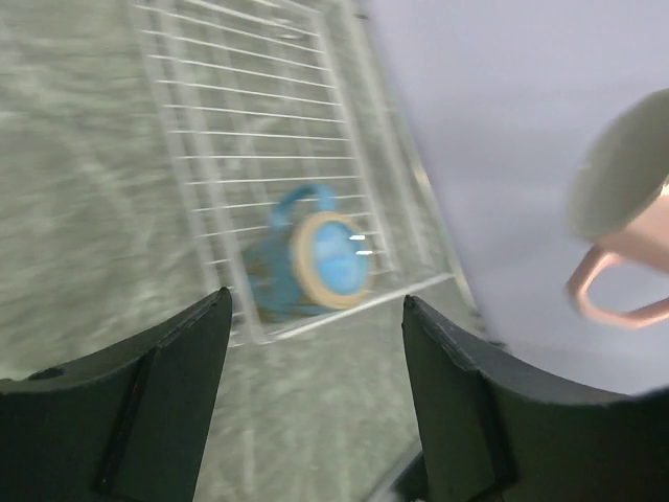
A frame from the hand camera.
Prompt: the depth at the blue cup at pixel (315,267)?
Response: 0.319 meters

Prompt: Determine whether the rack at pixel (261,136) is located at a distance greater than 0.3 meters from the camera.
Response: yes

Prompt: Out of the pink cup at pixel (627,199) and the point at (385,382), which is closer in?
Response: the pink cup at pixel (627,199)

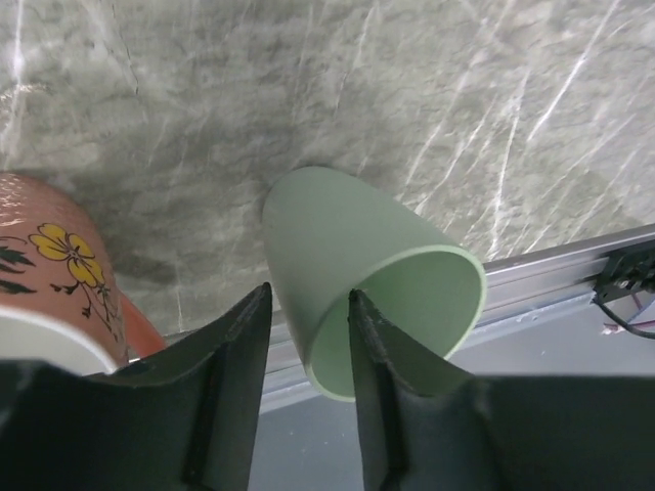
Prompt: the depth at the pale green cup at pixel (338,235)?
Response: 0.144 meters

Prompt: Determine whether the point at (605,292) is located at a distance greater than 0.3 meters from the camera.
Response: yes

Prompt: Out of the point at (33,30) and the point at (634,246), which is closer in?
Response: the point at (33,30)

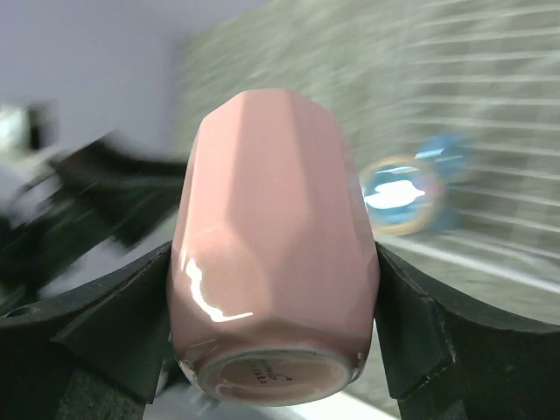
Prompt: the depth at the pink cup at pixel (270,253)?
Response: 0.100 meters

Prompt: Determine whether the point at (192,341) is located at a distance greater than 0.2 meters from the camera.
Response: no

Prompt: Out of the point at (48,269) and the point at (510,180), which is closer in?
Response: the point at (48,269)

